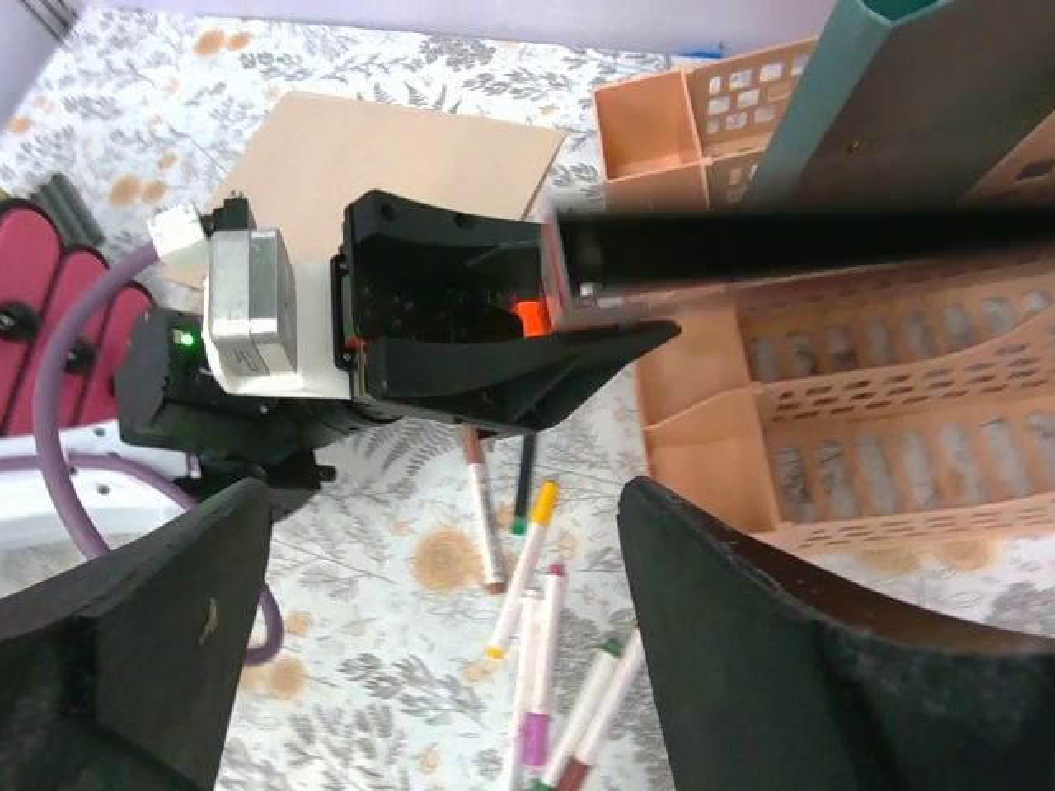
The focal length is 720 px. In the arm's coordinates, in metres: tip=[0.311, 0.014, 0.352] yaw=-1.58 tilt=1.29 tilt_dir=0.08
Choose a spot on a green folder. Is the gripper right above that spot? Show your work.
Green folder: pixel (933, 81)
Where the gripper would land: (615, 634)
Error right in the picture ≈ 0.157 m
Error up in the picture ≈ 0.171 m
Picture right, in the arm's axes = (cos(yaw), sin(yaw)) = (cos(-1.58), sin(-1.58)) = (-0.009, -1.000)
Picture up, in the arm's axes = (-sin(yaw), cos(yaw)) = (1.000, -0.009)
Move = error right × picture right + error up × picture up = 0.157 × (-0.009, -1.000) + 0.171 × (1.000, -0.009) = (0.170, -0.159) m
New position = tip + move = (0.311, 0.014) + (0.170, -0.159) = (0.481, -0.145) m
Distance to move = √(0.170² + (-0.159)²) = 0.233 m
Lined up (within 0.02 m)? 0.233 ≥ 0.02, so no
